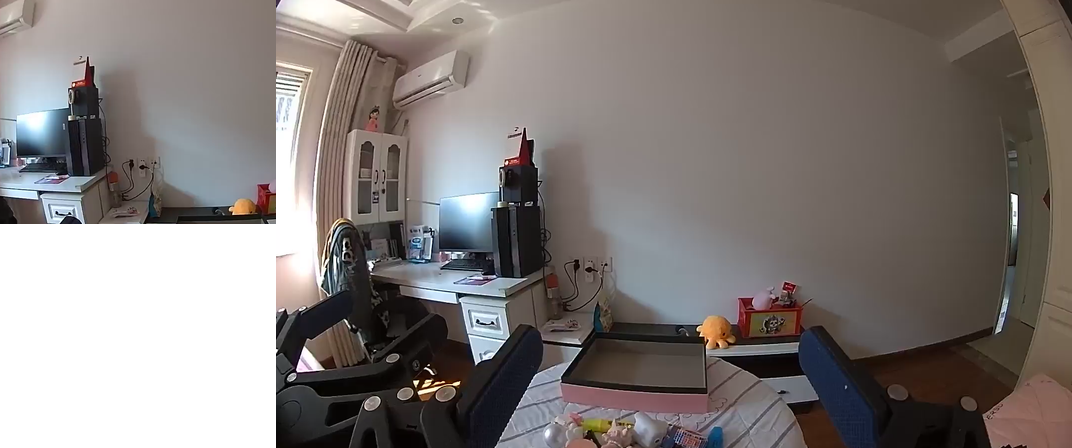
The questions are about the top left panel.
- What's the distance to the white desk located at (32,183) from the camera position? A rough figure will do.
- 1.39 m.
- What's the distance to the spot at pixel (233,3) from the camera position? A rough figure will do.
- 1.64 m.
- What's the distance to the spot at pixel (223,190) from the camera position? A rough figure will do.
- 1.59 m.
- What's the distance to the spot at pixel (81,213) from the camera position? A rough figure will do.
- 1.25 m.
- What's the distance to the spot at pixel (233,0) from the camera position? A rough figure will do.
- 1.64 m.
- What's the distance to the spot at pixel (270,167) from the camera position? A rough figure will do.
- 1.51 m.
